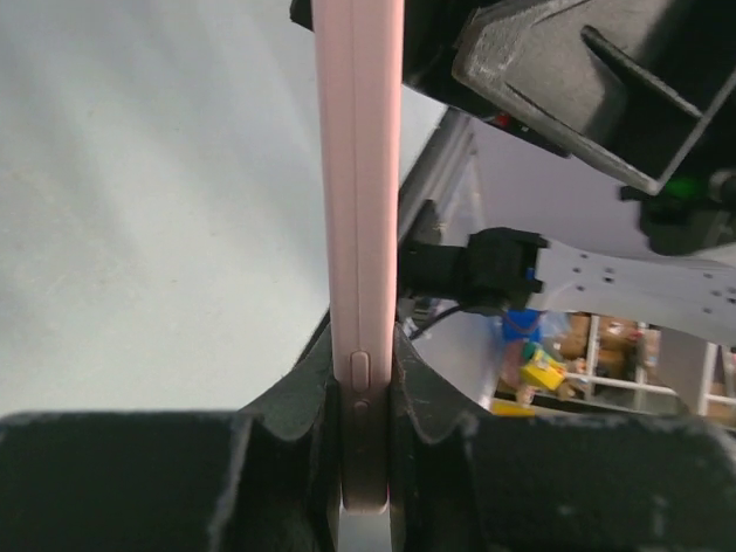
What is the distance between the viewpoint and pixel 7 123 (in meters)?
0.189

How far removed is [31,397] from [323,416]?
0.191 metres

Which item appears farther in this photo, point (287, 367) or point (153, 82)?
point (287, 367)

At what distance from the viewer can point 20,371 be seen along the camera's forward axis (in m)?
0.198

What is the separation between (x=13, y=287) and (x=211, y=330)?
11.5cm

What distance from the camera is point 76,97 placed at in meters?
0.212

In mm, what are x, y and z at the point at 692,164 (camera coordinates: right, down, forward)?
(171, -59, 238)

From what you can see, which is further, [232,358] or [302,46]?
[302,46]

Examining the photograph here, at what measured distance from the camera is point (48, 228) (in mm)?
205

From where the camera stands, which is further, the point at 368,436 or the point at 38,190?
the point at 38,190

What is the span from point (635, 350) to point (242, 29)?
452.2 cm

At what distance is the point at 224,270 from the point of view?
0.300 metres

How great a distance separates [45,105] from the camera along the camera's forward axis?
0.200 metres

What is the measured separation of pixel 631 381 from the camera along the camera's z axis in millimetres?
4071

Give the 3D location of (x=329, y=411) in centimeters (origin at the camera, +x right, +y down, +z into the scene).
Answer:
(-0.7, 2.5, 8.6)

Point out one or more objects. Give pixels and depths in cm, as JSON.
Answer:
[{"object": "case", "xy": [356, 228], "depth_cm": 7.5}]

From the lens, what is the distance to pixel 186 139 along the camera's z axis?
26.8cm

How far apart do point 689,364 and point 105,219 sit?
1.129m
